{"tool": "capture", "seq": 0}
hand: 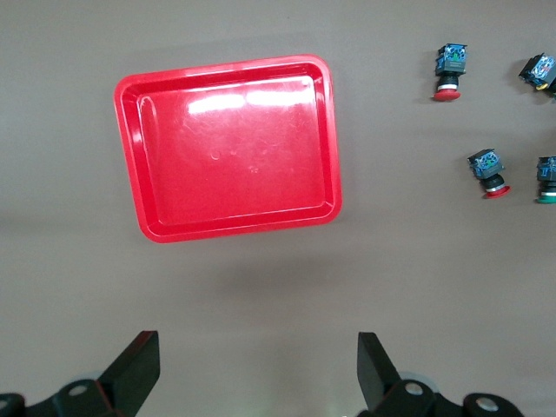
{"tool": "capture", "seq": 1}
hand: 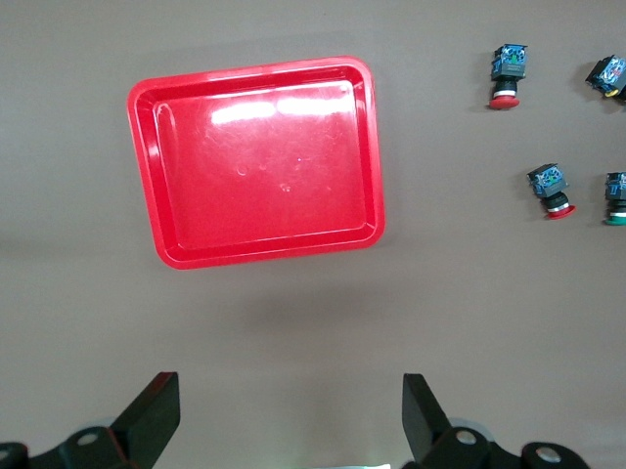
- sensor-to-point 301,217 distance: 56.7 centimetres
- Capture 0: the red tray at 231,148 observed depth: 55.1 centimetres
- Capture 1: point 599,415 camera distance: 65.2 centimetres
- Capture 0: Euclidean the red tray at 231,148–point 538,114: 51.2 centimetres
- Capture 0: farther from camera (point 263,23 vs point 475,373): Point 475,373
